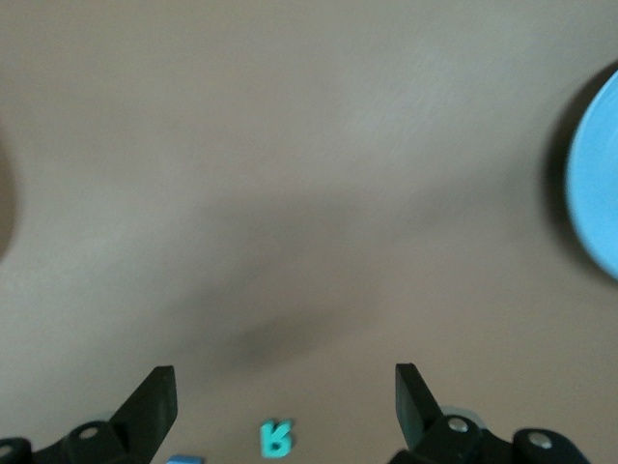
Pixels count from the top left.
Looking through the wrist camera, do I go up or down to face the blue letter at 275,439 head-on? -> down
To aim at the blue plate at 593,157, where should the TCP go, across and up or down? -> right by 9 inches and up by 4 inches
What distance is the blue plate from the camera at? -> 11 inches
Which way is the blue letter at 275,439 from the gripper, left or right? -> left
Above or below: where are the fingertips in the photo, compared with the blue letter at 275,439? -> above
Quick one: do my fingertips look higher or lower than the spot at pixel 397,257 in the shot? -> lower
